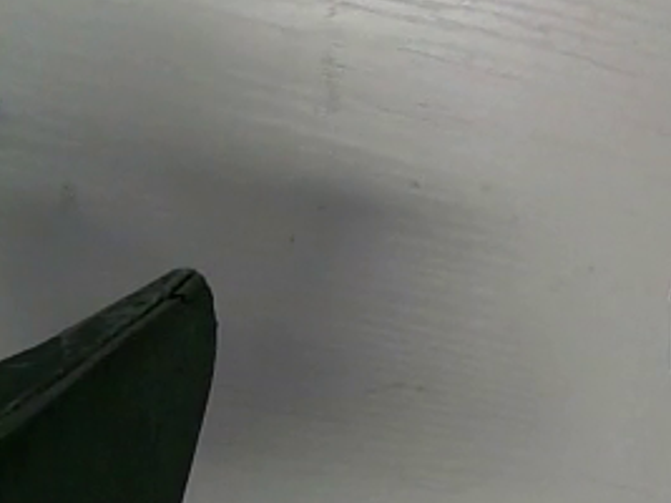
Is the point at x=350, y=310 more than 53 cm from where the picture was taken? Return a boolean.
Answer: false
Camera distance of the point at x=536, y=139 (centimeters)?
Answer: 24
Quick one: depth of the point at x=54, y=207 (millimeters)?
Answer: 234
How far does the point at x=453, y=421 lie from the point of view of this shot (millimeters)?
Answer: 264
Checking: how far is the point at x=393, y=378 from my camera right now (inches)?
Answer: 10
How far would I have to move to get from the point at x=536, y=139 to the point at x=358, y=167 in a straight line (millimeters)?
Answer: 46
